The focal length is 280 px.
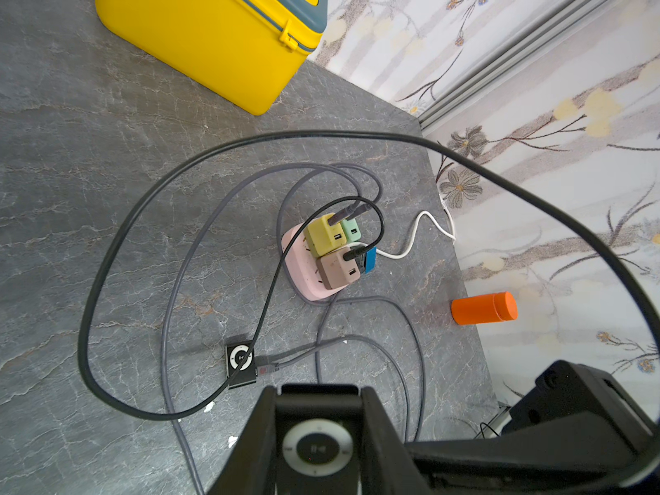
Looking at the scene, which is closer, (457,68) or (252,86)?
(252,86)

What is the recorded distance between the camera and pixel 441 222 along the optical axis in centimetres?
70.9

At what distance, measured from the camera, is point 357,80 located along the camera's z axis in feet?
2.120

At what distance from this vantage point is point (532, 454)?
0.099 metres

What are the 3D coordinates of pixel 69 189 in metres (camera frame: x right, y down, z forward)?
(-0.231, -0.049, 0.233)

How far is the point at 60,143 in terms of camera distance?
0.776 ft

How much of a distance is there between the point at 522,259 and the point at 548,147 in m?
0.243

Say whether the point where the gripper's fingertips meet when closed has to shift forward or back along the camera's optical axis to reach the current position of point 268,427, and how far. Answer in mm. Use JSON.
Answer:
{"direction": "back", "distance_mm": 25}

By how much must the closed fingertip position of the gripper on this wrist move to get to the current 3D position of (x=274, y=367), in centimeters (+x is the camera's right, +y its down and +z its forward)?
(-5.7, 7.4, 20.8)

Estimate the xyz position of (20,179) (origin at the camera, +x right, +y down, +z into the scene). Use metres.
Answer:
(-0.254, -0.053, 0.213)

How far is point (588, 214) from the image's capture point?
0.597 m

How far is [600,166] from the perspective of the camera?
23.00 inches

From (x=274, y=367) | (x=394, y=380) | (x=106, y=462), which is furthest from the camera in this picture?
(x=394, y=380)

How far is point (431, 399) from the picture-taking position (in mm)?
497

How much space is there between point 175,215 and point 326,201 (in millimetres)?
232

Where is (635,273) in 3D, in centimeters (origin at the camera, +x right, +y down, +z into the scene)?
(57.7, 4.6, 55.1)

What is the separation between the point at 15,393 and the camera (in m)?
0.185

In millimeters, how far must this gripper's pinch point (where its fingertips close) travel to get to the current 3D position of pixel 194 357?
220

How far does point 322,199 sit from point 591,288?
23.27 inches

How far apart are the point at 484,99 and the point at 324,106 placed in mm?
486

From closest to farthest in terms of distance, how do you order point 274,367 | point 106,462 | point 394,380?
point 106,462 < point 274,367 < point 394,380

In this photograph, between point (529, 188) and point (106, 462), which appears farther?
point (529, 188)

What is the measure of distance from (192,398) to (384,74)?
699 millimetres

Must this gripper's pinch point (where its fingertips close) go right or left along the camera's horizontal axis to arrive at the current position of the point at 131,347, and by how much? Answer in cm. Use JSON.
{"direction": "left", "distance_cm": 17.0}

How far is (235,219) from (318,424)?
292 millimetres

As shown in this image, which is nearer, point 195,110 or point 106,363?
point 106,363

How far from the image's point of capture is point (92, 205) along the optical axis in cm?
24.1
